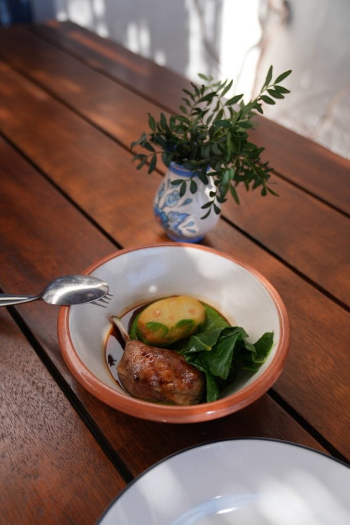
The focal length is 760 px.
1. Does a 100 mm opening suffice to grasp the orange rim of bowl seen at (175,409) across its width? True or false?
false
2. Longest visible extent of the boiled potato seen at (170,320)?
65 mm
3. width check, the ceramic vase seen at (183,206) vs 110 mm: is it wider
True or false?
false
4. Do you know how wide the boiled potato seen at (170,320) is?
41 mm
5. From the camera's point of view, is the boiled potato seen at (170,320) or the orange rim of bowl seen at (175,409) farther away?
the boiled potato
